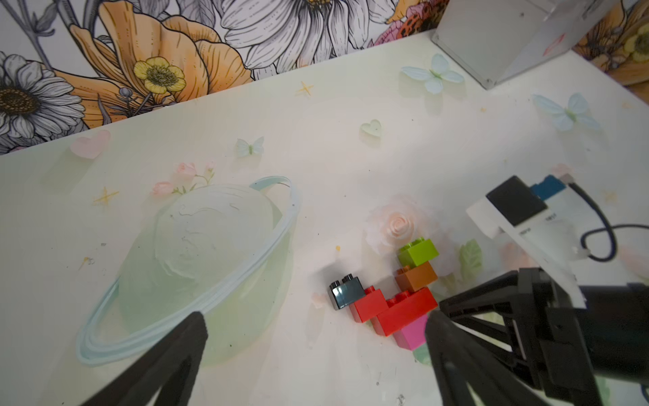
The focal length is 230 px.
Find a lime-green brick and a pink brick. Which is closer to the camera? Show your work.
Lime-green brick: at (420, 251), depth: about 25.8 cm
Pink brick: at (409, 337), depth: about 22.4 cm
Compare the depths: 22.4 < 25.8
Closer: pink brick
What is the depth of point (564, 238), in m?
0.158
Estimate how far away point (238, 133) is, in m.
0.355
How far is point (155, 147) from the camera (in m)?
0.334
